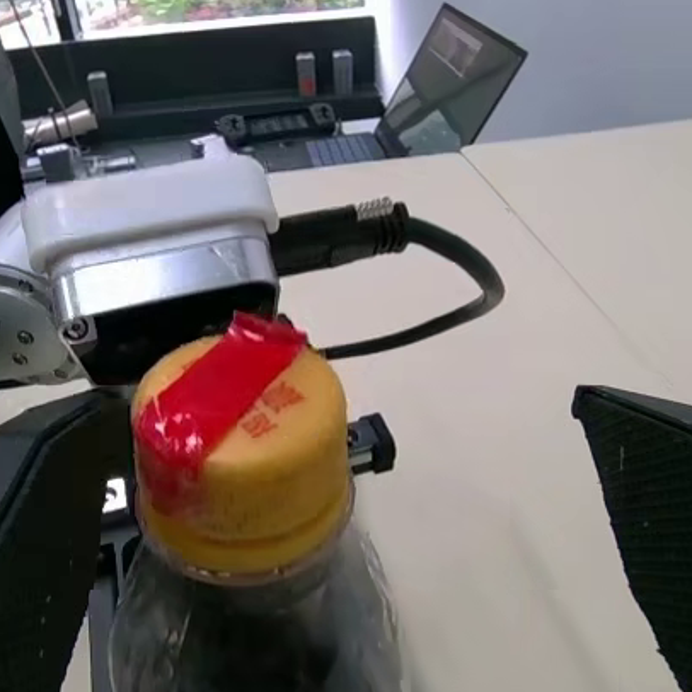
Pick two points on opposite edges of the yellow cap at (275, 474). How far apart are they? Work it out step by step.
Real size ~ 2.8 cm
Edge pixels: (172, 552), (344, 424)
Apparent size = sqrt((344 - 172)**2 + (552 - 424)**2) = 214 px
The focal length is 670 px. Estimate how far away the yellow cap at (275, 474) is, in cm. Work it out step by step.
Depth = focal length * real size / apparent size = 670 * 2.8 / 214 = 8.8 cm
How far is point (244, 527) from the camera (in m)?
0.08
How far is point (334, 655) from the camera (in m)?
0.10
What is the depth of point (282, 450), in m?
0.08
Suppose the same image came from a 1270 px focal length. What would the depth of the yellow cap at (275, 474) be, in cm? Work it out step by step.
Depth = focal length * real size / apparent size = 1270 * 2.8 / 214 = 16.6 cm
